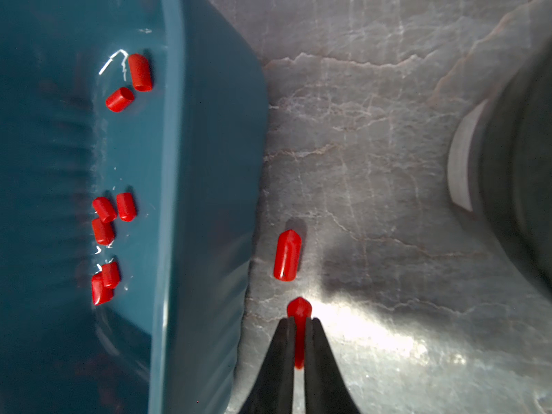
From the loose sleeve @ column 287, row 256, how far is pixel column 340, row 353?
(1) 5.4 cm (2) 11.8 cm
-> 1
Distance of the loose sleeve @ column 287, row 256 from camera < 5 cm?
(1) Yes (2) No
-> 2
Of pixel column 340, row 353 and pixel column 388, row 46, which lies nearer to the camera?
(1) pixel column 340, row 353 (2) pixel column 388, row 46
-> 2
please estimate depth for pixel column 289, row 147
(1) 5.3 cm (2) 25.2 cm (3) 11.6 cm
-> 3
Tell me whether pixel column 455, row 276 is closer to the camera than pixel column 268, row 85.
(1) Yes (2) No
-> 1
